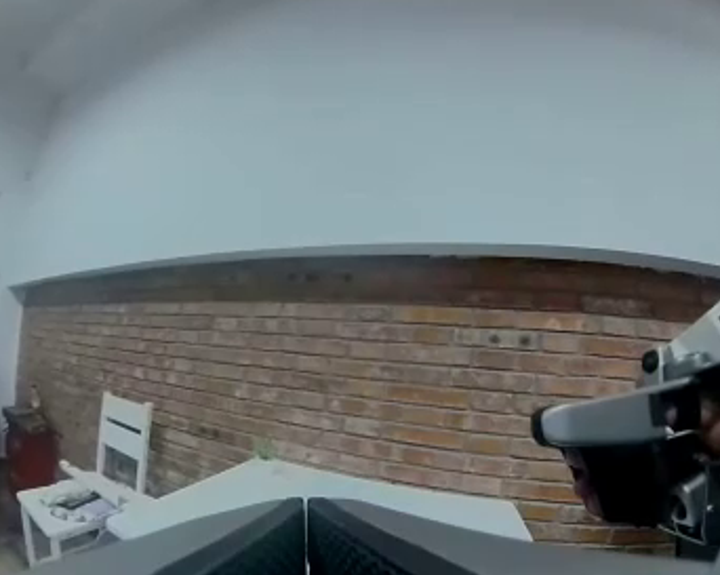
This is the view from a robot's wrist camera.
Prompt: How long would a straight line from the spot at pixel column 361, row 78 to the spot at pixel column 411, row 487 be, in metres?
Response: They're about 1.317 m apart.

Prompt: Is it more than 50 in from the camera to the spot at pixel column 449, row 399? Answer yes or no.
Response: No.

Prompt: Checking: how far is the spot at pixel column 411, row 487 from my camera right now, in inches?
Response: About 31.7 in from the camera.

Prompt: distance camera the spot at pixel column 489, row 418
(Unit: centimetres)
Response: The spot at pixel column 489, row 418 sits about 81.8 cm away.

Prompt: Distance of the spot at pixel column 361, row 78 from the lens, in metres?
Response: I'd say 1.033 m.

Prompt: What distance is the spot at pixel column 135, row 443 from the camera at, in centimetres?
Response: Its depth is about 96.5 cm.

